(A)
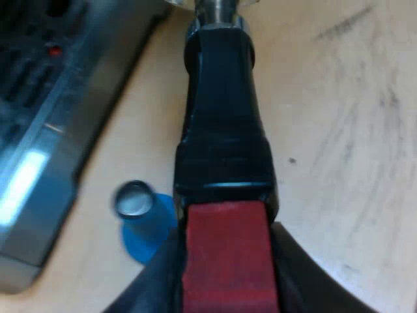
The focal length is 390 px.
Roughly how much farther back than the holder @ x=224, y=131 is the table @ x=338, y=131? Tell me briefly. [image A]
The table @ x=338, y=131 is 19.1 centimeters farther back.
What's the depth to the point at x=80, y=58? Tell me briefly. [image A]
It's 27.9 centimeters away.
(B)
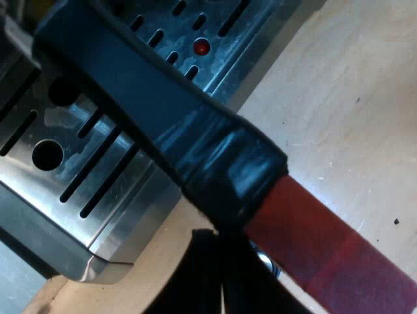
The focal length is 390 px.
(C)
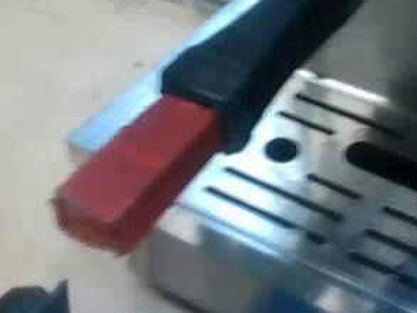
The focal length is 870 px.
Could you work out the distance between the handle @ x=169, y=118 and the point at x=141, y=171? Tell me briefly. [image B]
roughly 14.0 centimeters
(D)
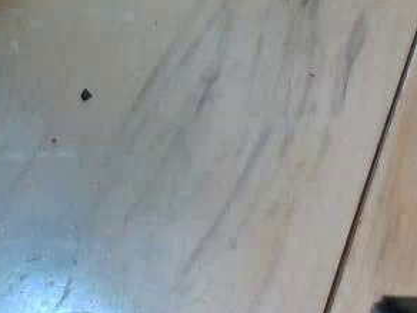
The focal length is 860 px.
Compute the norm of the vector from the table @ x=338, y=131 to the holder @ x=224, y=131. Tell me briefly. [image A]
That's roughly 21.2 centimeters.
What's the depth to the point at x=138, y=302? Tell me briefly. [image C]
I'd say 44.4 centimeters.
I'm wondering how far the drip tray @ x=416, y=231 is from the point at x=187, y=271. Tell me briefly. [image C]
Roughly 10.7 centimeters in a straight line.
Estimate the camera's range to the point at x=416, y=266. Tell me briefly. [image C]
It's 36.3 centimeters away.
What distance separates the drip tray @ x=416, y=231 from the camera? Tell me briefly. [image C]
37.7 centimeters.
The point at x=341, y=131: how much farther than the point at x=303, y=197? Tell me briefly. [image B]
By about 20.1 centimeters.
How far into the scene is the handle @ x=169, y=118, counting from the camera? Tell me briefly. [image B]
Roughly 10.7 centimeters.
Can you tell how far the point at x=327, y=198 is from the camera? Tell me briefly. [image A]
Around 28.1 centimeters.
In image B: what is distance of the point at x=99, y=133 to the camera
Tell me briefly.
The point at x=99, y=133 sits about 24.3 centimeters away.
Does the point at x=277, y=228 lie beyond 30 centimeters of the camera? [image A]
nope
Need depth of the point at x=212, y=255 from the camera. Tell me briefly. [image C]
That's 39.2 centimeters.
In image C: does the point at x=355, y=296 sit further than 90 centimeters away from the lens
nope
